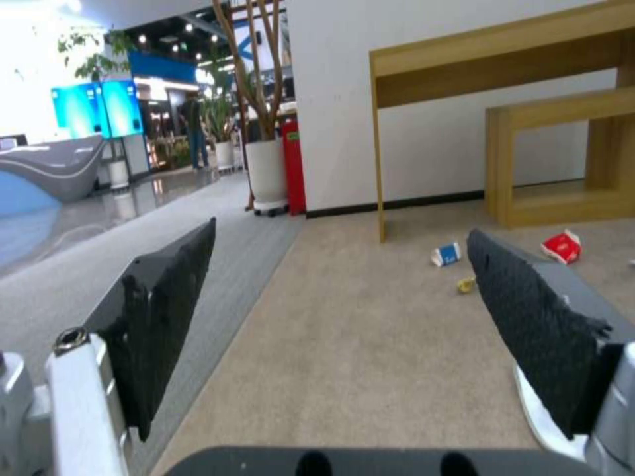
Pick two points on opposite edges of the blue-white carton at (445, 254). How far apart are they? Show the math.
Physical size ≈ 12.1 cm
Edges: (430, 259), (459, 251)
Size in the image = sqrt((459 - 430)^2 + (259 - 251)^2) = 30 px
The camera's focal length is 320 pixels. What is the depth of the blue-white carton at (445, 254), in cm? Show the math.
Distance = focal length * physical size / size in the image = 320 * 12.1 / 30 = 129.1 cm
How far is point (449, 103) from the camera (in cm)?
201.8
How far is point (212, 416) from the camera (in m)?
0.795
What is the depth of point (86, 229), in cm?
325.8
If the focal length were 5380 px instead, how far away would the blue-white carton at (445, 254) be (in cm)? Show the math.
Distance = focal length * physical size / size in the image = 5380 * 12.1 / 30 = 2169.9 cm
